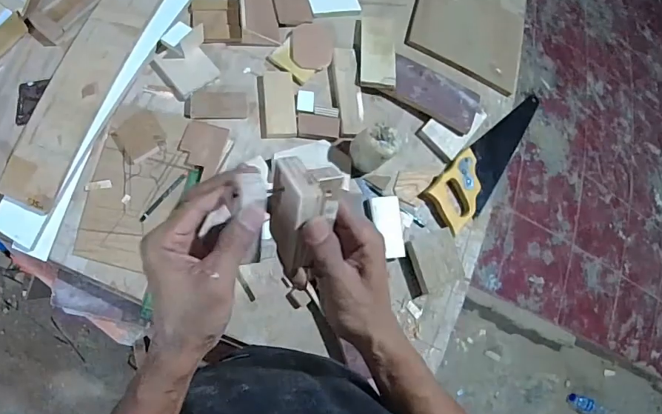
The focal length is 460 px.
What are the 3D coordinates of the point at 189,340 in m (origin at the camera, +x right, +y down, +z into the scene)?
(-0.098, 0.093, 0.299)

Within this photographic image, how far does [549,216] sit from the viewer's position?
160.6 cm

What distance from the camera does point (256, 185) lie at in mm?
315

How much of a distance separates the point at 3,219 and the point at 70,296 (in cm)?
18.9

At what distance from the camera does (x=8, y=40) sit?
2.226 ft

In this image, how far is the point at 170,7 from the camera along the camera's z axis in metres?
0.772

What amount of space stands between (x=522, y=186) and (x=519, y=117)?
75.1 cm

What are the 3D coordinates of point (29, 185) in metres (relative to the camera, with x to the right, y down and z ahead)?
(-0.493, -0.052, 0.640)

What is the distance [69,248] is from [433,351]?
0.656 metres

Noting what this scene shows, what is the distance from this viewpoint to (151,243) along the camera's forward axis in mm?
303

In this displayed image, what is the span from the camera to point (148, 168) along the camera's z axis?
0.721 m

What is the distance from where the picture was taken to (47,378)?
122.2 cm

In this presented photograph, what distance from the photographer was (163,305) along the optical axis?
0.297 meters

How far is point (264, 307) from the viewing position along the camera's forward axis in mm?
714

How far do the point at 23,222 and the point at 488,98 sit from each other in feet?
2.978

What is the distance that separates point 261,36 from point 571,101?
149.7 centimetres

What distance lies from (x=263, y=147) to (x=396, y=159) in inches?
9.35

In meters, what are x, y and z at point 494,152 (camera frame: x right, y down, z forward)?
(0.328, -0.115, 0.866)
